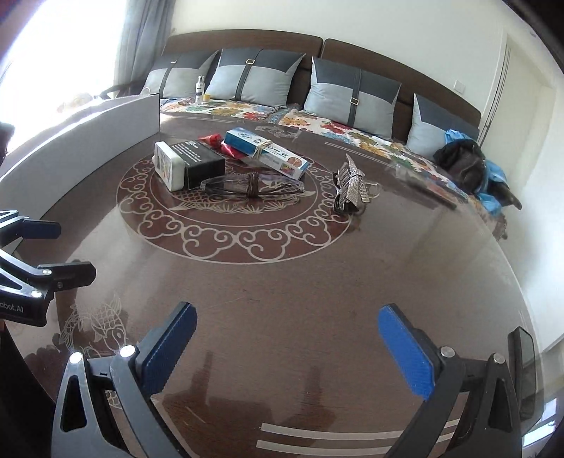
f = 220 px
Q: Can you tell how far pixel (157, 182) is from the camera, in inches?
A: I'd say 10.5 in.
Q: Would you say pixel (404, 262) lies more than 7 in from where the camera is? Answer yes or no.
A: Yes
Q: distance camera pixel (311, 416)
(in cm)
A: Its depth is about 11.3 cm.
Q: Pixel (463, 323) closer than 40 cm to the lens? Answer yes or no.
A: Yes
